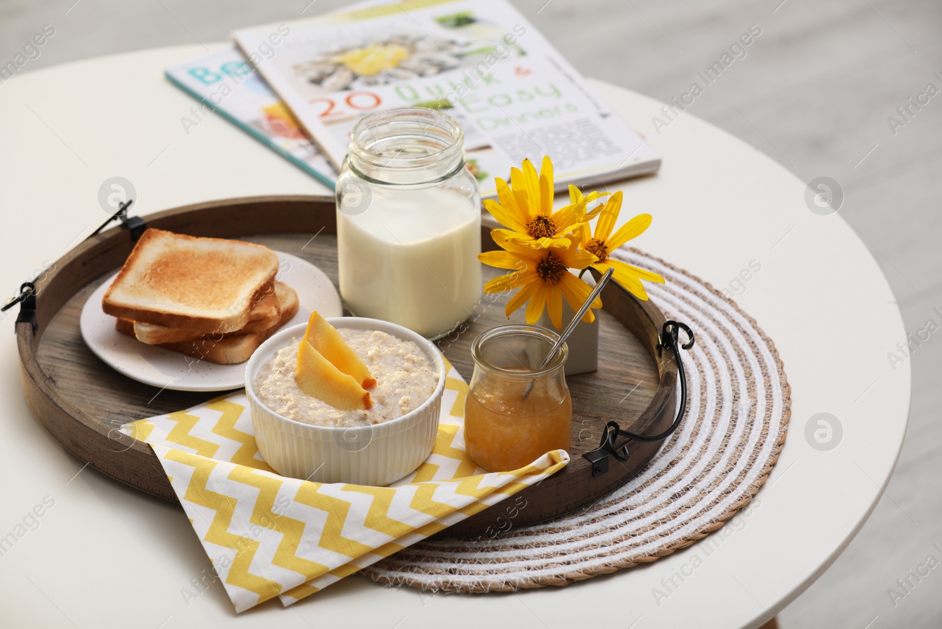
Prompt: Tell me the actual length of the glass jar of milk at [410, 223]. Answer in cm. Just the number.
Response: 13.3

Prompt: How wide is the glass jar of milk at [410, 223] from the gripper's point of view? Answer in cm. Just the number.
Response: 8.4

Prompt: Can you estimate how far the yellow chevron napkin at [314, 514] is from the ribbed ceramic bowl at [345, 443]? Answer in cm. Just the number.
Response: 4.0

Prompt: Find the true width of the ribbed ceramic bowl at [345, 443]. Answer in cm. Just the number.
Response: 9.6

